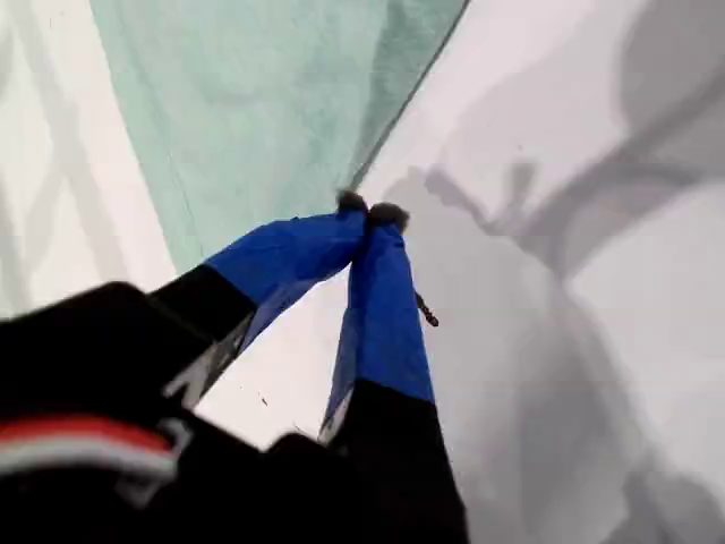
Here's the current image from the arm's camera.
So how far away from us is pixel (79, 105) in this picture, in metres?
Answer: 0.365
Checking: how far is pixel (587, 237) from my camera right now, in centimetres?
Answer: 17.2
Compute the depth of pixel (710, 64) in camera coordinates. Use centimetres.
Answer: 14.9
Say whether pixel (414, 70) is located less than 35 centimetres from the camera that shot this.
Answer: yes
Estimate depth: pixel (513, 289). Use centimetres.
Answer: 18.8
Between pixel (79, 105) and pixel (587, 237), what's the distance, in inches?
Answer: 13.1
